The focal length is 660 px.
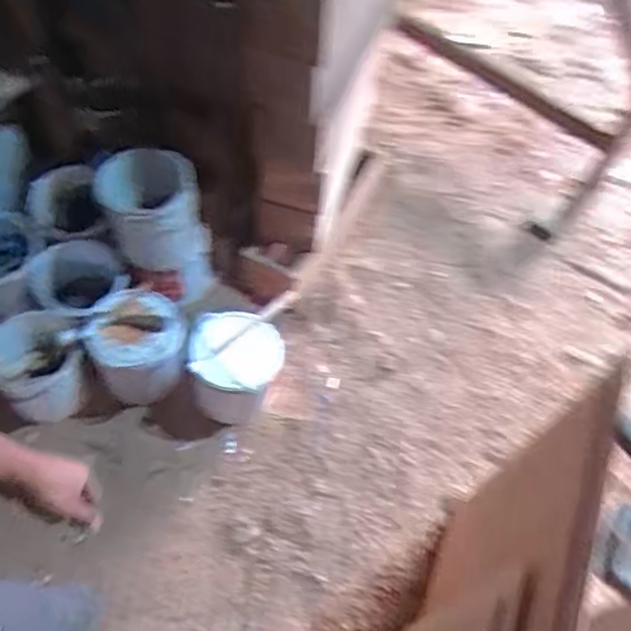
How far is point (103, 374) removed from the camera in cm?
135.2

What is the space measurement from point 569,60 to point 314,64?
1375 mm

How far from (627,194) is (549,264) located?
1.171ft

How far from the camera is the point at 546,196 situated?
1777 mm

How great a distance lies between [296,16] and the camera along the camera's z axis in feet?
3.34

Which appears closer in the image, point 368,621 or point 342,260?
point 368,621

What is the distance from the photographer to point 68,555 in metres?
1.27

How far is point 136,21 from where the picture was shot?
4.345 feet

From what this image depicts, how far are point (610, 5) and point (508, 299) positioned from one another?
113.1 centimetres

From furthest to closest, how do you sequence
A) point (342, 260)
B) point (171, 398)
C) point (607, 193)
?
1. point (607, 193)
2. point (342, 260)
3. point (171, 398)

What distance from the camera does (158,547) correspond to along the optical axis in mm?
1307

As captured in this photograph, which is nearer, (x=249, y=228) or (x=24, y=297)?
(x=24, y=297)

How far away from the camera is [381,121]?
184.5 cm

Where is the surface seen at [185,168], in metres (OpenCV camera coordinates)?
(-0.252, -0.285, 1.283)

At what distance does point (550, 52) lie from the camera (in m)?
2.06

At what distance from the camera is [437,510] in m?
1.37

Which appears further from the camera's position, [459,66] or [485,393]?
[459,66]

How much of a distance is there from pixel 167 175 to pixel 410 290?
65.0cm

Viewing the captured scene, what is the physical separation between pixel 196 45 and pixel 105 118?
363 mm

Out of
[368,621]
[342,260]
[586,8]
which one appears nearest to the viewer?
[368,621]

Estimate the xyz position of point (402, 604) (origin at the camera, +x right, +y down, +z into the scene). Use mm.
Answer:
(168, 557, 1273)

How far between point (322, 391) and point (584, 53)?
1411 mm

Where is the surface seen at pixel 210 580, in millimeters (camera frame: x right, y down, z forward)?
(-206, 519, 1295)
